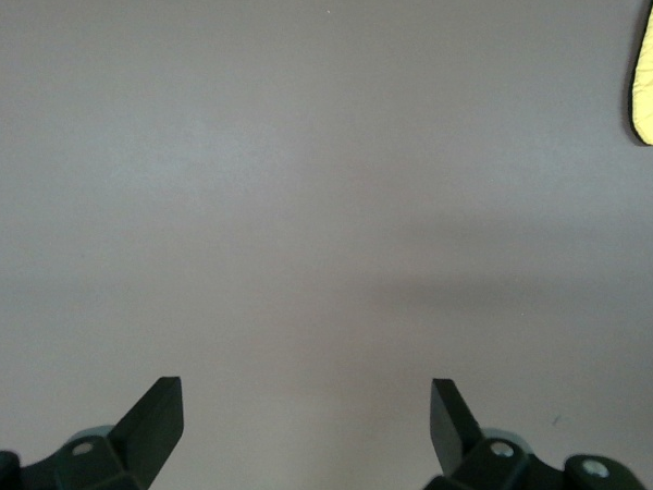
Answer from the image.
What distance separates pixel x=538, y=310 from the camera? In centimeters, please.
61.4 centimeters
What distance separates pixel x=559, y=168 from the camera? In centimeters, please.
58.7 centimeters
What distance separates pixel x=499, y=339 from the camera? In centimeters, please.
62.1 centimeters
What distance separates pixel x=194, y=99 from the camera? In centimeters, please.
58.4 centimeters
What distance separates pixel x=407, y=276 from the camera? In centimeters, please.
61.0 centimeters
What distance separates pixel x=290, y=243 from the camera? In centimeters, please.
60.8 centimeters
